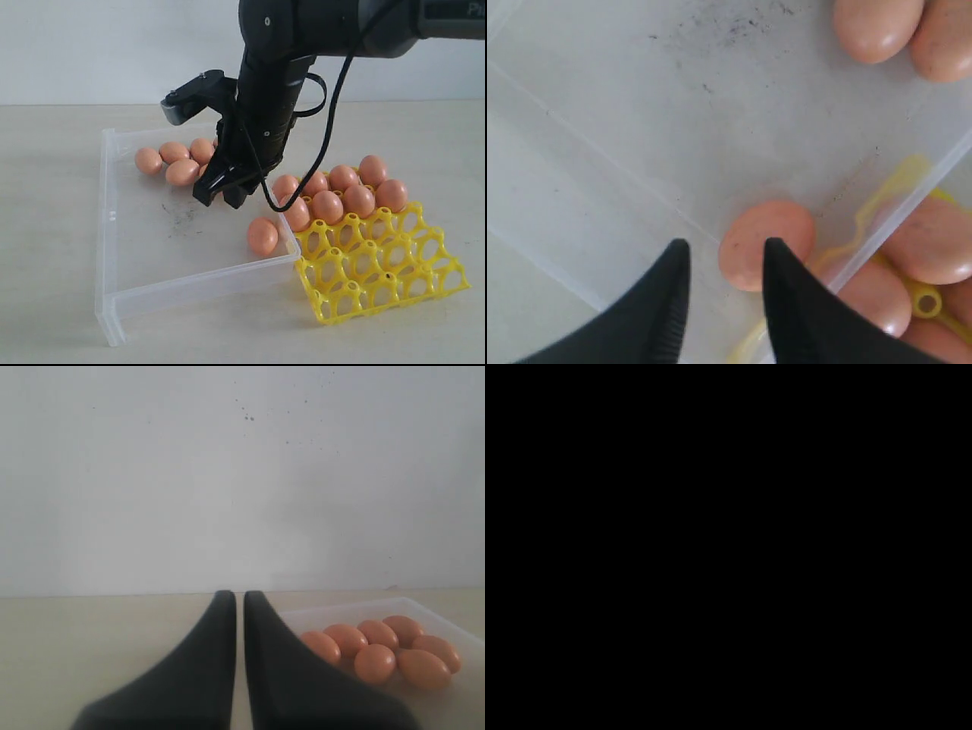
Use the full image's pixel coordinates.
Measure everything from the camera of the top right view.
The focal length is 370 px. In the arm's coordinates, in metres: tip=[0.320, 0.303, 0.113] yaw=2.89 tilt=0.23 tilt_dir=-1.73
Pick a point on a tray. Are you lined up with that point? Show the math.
Tray: pixel (927, 299)
Spot straight below the gripper: (728, 195)
Error right in the image ≈ 0.102 m
Error up in the image ≈ -0.042 m
Image right, in the arm's axes = (cos(yaw), sin(yaw)) = (cos(2.89), sin(2.89)) = (-0.969, 0.249)
Image up, in the arm's axes = (-sin(yaw), cos(yaw)) = (-0.249, -0.969)
Move = error right · image right + error up · image up = 0.102 · (-0.969, 0.249) + (-0.042) · (-0.249, -0.969) = (-0.088, 0.066) m
Goal = tip + move = (0.320, 0.303) + (-0.088, 0.066) = (0.232, 0.369) m
Distance to move = √((-0.088)² + 0.066²) = 0.110 m
Lined up (within 0.02 m)? 0.110 ≥ 0.02, so no
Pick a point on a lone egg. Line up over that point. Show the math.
Lone egg: pixel (787, 224)
Spot straight below the gripper: (728, 195)
Error right in the image ≈ 0.032 m
Error up in the image ≈ -0.009 m
Image right, in the arm's axes = (cos(yaw), sin(yaw)) = (cos(2.89), sin(2.89)) = (-0.969, 0.249)
Image up, in the arm's axes = (-sin(yaw), cos(yaw)) = (-0.249, -0.969)
Move = error right · image right + error up · image up = 0.032 · (-0.969, 0.249) + (-0.009) · (-0.249, -0.969) = (-0.029, 0.017) m
Goal = tip + move = (0.320, 0.303) + (-0.029, 0.017) = (0.291, 0.320) m
Distance to move = √((-0.029)² + 0.017²) = 0.034 m
Already lined up (within 0.02 m)? 0.034 ≥ 0.02, so no
